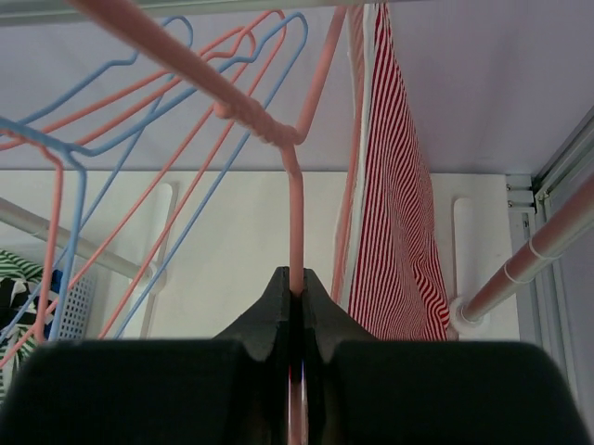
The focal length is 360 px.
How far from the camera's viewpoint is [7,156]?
0.76 m

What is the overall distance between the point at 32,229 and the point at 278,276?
1.309 ft

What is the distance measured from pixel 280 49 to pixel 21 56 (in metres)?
0.35

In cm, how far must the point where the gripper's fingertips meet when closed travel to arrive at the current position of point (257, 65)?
37.0

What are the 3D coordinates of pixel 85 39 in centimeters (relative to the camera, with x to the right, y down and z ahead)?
(-26.3, -22.9, 43.9)

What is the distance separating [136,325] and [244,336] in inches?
23.47

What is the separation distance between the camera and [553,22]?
35.1 centimetres

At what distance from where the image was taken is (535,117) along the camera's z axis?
476 mm

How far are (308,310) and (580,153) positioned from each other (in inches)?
22.42

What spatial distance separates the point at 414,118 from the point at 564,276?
0.33 metres

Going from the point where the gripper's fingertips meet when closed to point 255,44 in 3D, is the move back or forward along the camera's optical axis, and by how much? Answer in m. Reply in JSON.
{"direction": "forward", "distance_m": 0.260}

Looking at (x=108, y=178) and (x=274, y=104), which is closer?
(x=274, y=104)

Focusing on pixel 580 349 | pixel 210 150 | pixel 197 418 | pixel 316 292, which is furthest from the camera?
pixel 210 150

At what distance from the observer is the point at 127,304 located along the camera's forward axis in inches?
24.89

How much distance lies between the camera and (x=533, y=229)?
22.69 inches

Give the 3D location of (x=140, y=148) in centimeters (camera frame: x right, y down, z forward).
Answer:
(-29.6, -14.4, 66.9)

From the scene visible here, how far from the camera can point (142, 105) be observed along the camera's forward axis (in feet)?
1.70

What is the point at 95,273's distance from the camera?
0.66 m

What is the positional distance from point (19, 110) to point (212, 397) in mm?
758

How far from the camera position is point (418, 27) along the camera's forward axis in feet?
1.22

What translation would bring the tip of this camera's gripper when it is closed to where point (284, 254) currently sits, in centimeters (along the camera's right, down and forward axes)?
(-2.6, 2.8, 46.6)

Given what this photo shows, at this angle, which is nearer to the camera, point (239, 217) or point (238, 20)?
point (238, 20)

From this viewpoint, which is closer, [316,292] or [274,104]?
[316,292]

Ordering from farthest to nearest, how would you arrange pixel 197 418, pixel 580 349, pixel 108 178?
pixel 108 178
pixel 580 349
pixel 197 418

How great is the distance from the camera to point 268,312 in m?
0.09

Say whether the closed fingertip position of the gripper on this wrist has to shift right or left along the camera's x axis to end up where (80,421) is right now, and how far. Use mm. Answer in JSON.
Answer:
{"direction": "left", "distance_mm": 16}

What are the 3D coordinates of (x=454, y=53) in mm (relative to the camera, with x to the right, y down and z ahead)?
(169, -191, 397)
